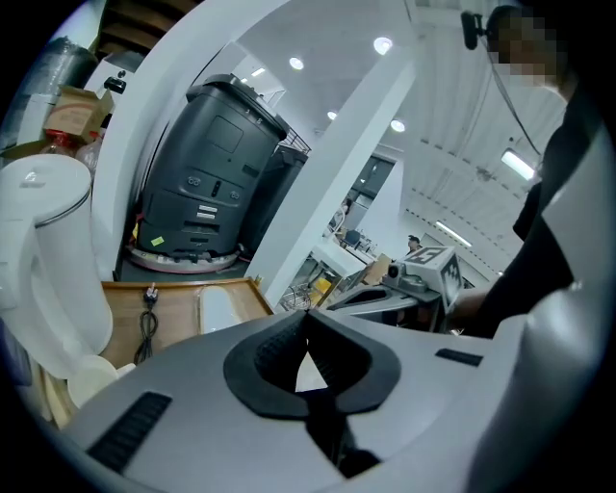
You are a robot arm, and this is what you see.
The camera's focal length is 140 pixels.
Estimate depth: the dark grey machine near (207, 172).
About 55.5 centimeters.
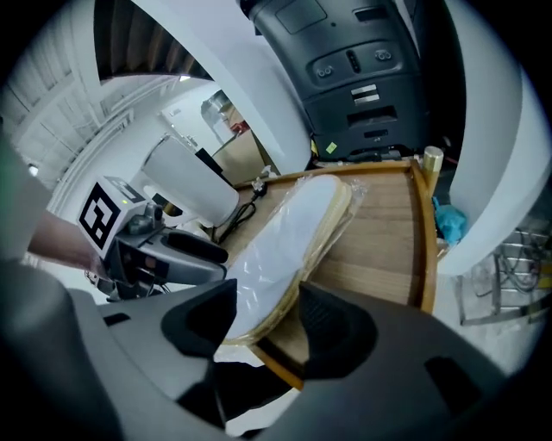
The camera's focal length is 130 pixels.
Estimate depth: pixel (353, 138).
About 46.6 centimeters.
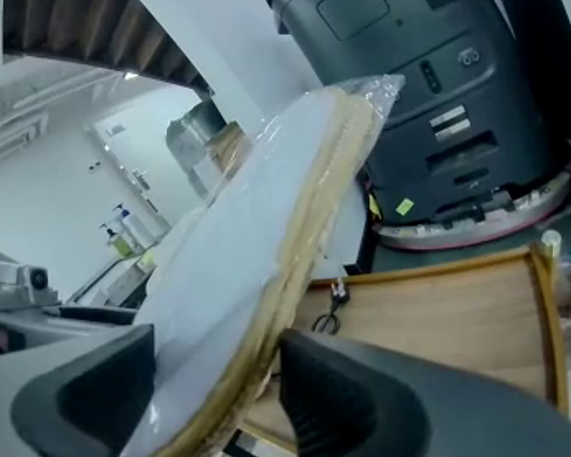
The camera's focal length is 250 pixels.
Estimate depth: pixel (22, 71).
About 113.2 centimeters.
